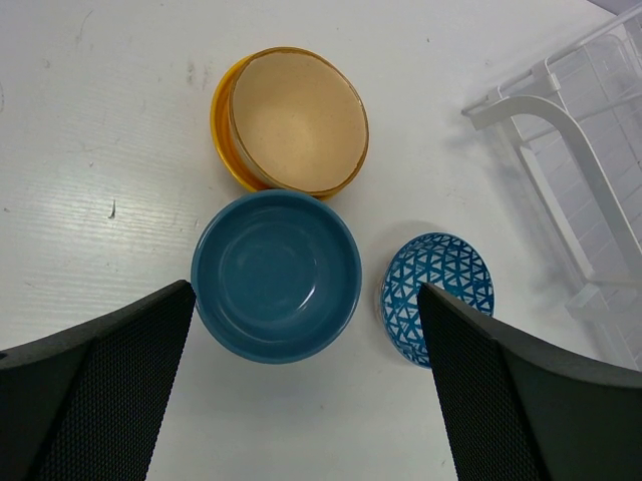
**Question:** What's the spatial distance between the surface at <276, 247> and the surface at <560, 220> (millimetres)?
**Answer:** 290 millimetres

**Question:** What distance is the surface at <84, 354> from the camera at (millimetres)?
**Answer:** 82 millimetres

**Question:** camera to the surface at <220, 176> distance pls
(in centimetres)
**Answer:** 33.5 centimetres

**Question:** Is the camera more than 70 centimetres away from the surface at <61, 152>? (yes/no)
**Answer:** No

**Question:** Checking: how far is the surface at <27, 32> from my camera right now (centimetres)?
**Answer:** 29.3 centimetres

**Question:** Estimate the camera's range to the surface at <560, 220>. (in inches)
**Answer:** 15.4 inches

